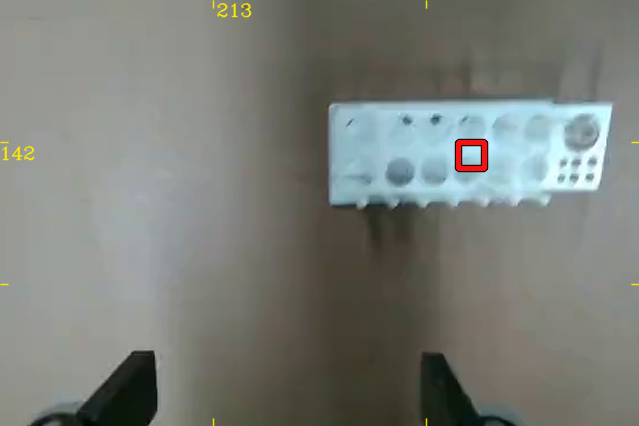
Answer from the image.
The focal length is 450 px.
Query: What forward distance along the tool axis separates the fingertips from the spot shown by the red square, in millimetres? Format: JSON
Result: {"estimate_mm": 223}
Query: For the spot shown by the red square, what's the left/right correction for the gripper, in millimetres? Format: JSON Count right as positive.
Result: {"right_mm": 132}
